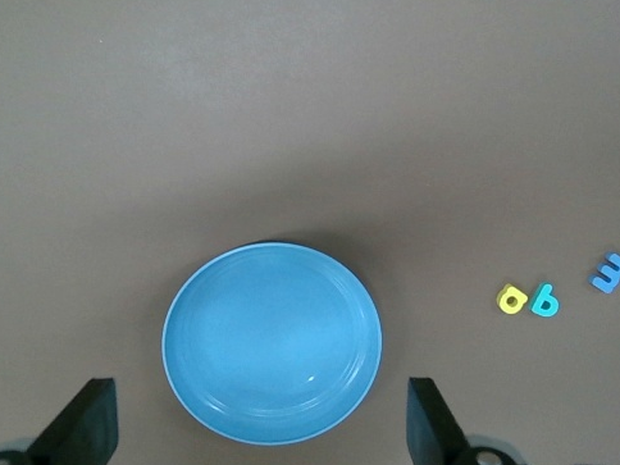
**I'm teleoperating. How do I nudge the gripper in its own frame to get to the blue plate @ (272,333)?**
Left by 11 mm, down by 88 mm, forward by 294 mm

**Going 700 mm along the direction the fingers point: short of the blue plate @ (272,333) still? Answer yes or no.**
No

